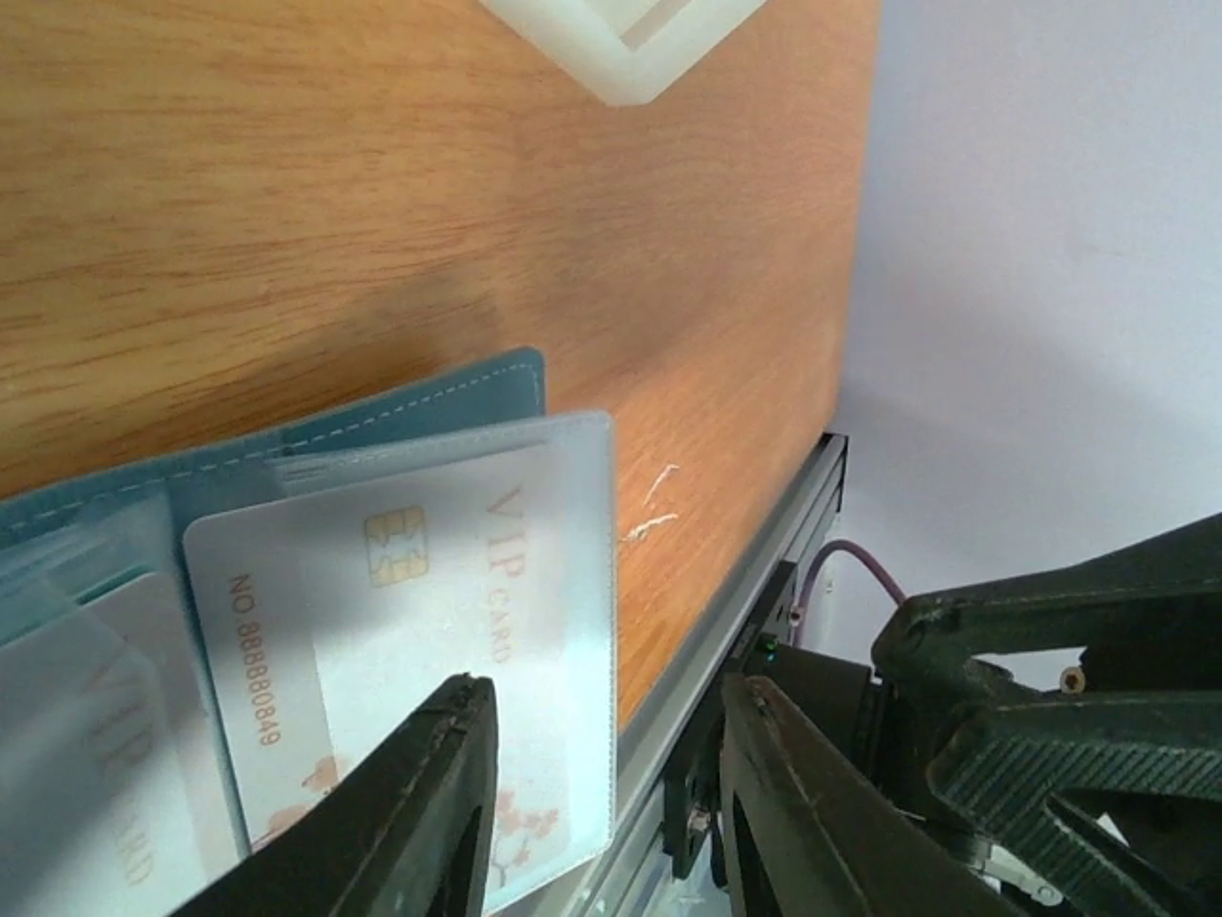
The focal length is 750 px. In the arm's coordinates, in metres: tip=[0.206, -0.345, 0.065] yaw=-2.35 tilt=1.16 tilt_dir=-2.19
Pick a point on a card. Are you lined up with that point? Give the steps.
Card: at (350, 597)
Spot straight below the gripper: (388, 651)
Error right in the image: about -0.003 m
Error up in the image: about 0.011 m
Image right, in the arm's axes = (cos(yaw), sin(yaw)) = (cos(-2.35), sin(-2.35)) = (-0.703, -0.711)
Image up, in the arm's axes = (-sin(yaw), cos(yaw)) = (0.711, -0.703)
Move = error right * image right + error up * image up = -0.003 * (-0.703, -0.711) + 0.011 * (0.711, -0.703) = (0.010, -0.006) m
New position = tip + move = (0.206, -0.345) + (0.010, -0.006) = (0.216, -0.351) m
Length of the move = sqrt(0.010^2 + (-0.006)^2) = 0.012 m
Lined up (within 0.02 m)? 0.012 < 0.02, so yes
